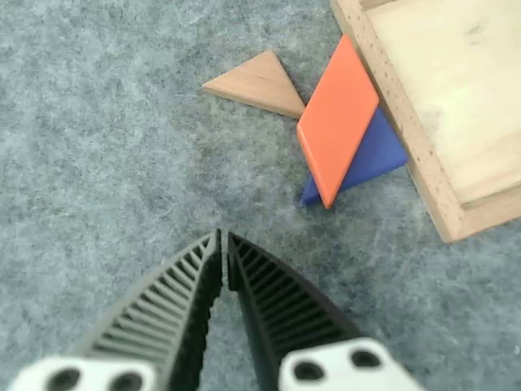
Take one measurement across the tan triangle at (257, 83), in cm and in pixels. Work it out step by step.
True span ≈ 2.3 cm
Edge pixels: (251, 104), (267, 50)
Span in pixels = √((267 − 251)² + (104 − 50)²) = 56 px
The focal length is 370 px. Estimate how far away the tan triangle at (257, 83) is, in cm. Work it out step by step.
Distance from the camera = focal length × true span / span in pixels = 370 × 2.3 / 56 = 15.2 cm
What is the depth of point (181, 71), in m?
0.15
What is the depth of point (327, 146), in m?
0.12
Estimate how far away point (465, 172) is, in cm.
14.3
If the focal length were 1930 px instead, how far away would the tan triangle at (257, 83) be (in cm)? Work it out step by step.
Distance from the camera = focal length × true span / span in pixels = 1930 × 2.3 / 56 = 79.3 cm
